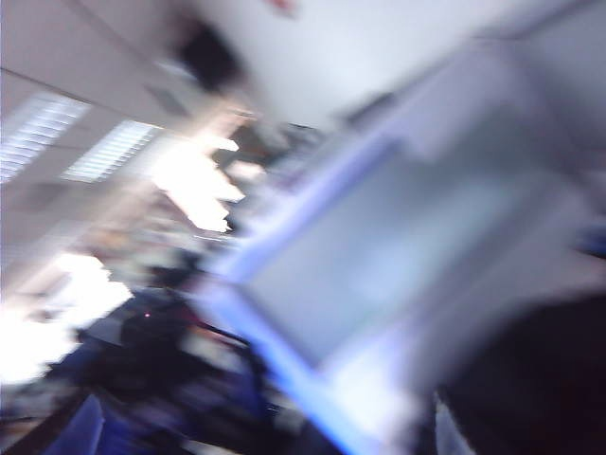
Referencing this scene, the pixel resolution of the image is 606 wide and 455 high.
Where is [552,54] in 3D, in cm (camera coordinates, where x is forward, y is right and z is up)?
(65.0, 36.7, 25.8)

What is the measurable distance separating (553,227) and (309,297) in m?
0.443

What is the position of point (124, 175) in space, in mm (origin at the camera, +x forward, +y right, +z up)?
(4185, -1780, 487)

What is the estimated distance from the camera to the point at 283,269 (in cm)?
72.8

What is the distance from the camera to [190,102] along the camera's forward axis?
409.1 centimetres

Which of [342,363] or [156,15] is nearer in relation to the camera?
[342,363]

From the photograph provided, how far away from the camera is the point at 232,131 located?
4.100 m

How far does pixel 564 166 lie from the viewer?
2.491ft

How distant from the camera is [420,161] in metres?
0.732

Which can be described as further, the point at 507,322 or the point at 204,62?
the point at 204,62

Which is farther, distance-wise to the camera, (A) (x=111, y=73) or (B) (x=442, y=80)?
(A) (x=111, y=73)

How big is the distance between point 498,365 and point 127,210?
4.207m

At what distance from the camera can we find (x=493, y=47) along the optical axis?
69.1 cm

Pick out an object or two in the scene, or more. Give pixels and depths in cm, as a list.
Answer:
- pale panel [379, 246]: 75.0 cm

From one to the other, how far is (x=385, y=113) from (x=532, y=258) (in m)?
0.360

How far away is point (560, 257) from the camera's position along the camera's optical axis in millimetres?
758

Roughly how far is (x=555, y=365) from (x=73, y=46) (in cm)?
315.9

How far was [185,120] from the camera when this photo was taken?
4.129 meters
